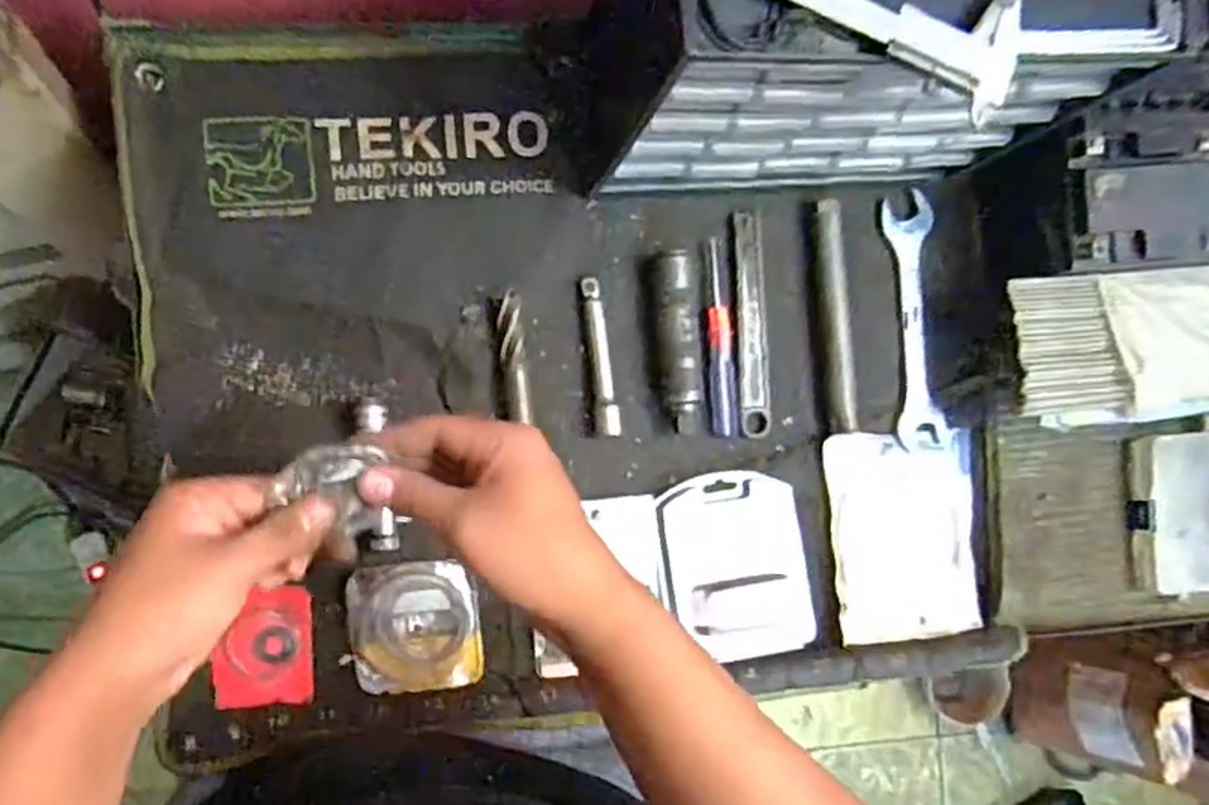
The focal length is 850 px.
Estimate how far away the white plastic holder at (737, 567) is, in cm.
65.0
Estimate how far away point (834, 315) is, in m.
0.651
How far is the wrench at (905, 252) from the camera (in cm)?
67.9
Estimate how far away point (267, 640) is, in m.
0.599
